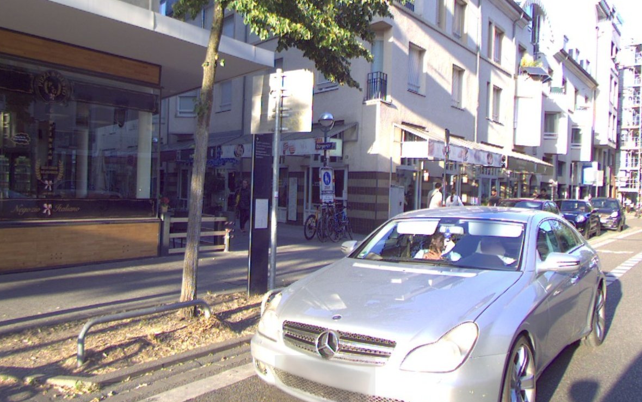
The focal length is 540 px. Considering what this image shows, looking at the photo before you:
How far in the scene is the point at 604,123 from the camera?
48.4 m

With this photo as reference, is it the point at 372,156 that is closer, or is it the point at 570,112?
the point at 372,156

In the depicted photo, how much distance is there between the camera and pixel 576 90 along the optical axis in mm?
41148

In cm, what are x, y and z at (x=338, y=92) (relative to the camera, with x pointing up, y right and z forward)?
(367, 57, 1911)

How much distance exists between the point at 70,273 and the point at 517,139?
85.6 ft

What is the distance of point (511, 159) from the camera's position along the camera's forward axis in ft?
81.1

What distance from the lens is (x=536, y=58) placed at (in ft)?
98.4

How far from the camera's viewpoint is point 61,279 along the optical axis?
25.1 feet

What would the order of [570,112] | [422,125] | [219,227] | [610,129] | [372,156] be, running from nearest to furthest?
1. [219,227]
2. [372,156]
3. [422,125]
4. [570,112]
5. [610,129]

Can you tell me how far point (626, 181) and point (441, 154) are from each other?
1911 inches

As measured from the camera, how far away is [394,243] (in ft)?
18.8

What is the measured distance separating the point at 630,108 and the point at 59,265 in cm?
6205

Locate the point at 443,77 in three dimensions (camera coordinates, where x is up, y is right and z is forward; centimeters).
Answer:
(458, 462, 2153)

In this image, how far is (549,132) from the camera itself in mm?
36861

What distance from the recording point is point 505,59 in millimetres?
27939

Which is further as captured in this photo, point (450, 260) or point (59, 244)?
point (59, 244)

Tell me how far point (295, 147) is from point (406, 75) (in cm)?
444

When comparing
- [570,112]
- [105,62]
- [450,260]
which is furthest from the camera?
[570,112]

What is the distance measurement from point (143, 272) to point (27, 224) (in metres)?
1.95

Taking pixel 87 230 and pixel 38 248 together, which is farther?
pixel 87 230

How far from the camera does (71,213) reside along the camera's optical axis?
28.4ft

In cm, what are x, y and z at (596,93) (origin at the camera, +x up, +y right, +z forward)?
(849, 2219, 4739)

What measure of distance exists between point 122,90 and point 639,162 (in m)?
72.9
